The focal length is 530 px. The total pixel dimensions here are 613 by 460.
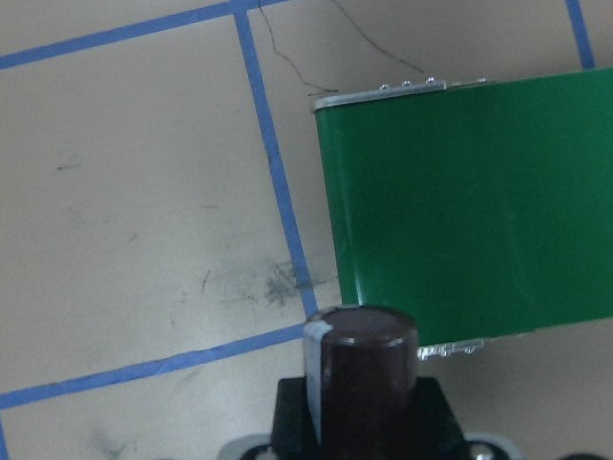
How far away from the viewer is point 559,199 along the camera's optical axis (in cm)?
32.0

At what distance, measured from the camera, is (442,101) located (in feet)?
1.045

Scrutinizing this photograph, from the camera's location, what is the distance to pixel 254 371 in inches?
15.34

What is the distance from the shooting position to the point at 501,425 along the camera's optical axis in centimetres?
39.0

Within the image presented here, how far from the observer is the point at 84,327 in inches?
15.36

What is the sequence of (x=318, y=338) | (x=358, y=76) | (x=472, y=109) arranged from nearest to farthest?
(x=318, y=338) < (x=472, y=109) < (x=358, y=76)

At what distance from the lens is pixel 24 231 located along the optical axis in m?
0.390

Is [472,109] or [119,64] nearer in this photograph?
[472,109]

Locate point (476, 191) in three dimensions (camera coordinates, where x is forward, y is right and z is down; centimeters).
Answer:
(32.0, 10.3, -2.3)

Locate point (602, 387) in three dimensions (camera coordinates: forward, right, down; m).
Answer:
(0.389, 0.219, 0.117)

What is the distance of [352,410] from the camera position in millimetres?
136

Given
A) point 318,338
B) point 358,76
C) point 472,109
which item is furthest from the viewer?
point 358,76

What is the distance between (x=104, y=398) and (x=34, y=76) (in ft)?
0.792

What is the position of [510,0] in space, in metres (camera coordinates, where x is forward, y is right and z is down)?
(0.387, 0.152, -0.171)

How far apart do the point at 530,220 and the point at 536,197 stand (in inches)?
0.58

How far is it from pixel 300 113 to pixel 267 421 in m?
0.227

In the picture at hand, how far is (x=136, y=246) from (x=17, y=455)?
0.175m

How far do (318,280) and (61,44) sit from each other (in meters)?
0.257

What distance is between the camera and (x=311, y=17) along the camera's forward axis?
0.388 meters

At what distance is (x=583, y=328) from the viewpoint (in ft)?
1.277

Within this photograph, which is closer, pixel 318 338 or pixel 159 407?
pixel 318 338

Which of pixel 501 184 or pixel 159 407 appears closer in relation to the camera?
pixel 501 184

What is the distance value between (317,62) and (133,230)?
18.3 centimetres
